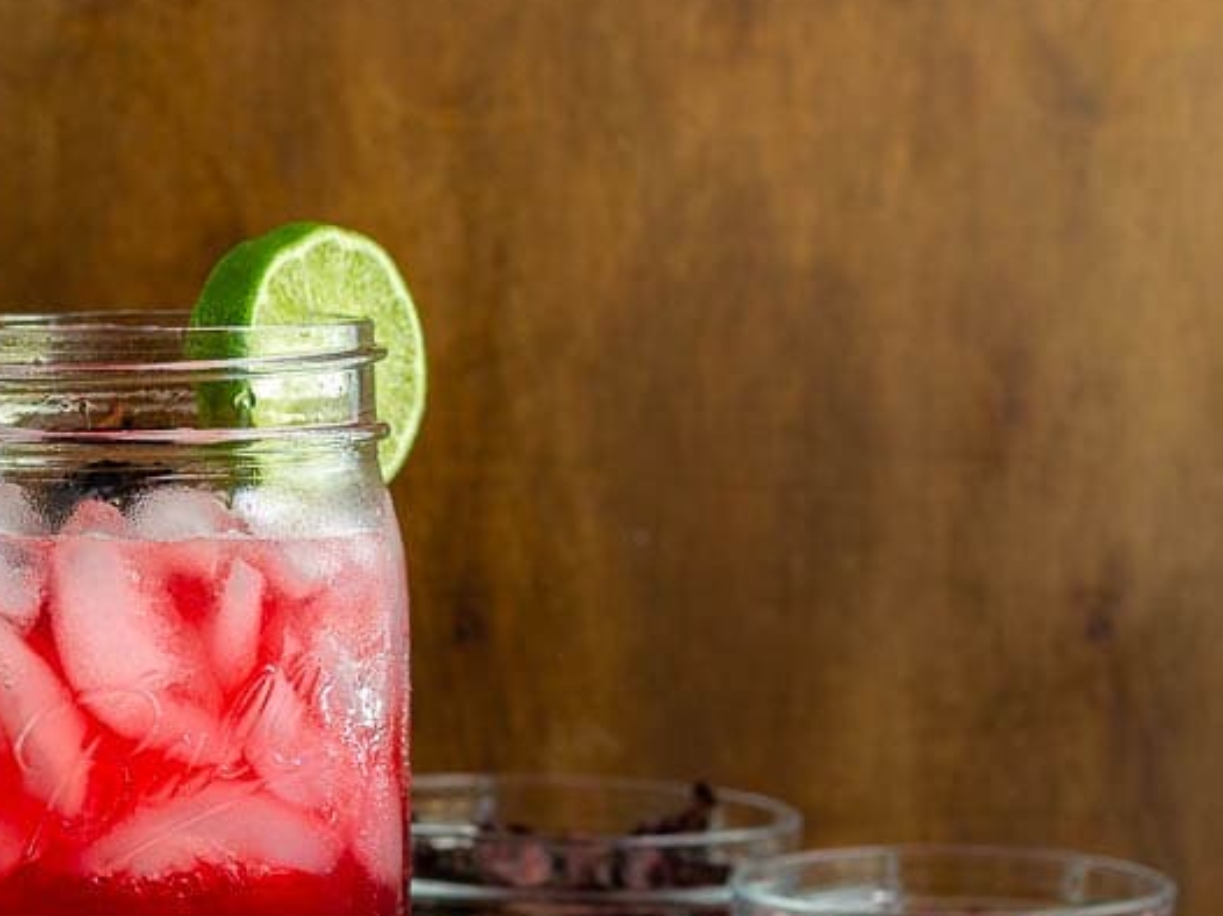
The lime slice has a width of 4.4 cm.
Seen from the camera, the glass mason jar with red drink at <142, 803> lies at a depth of 78.9 cm.
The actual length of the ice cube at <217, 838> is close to 4.2 cm.
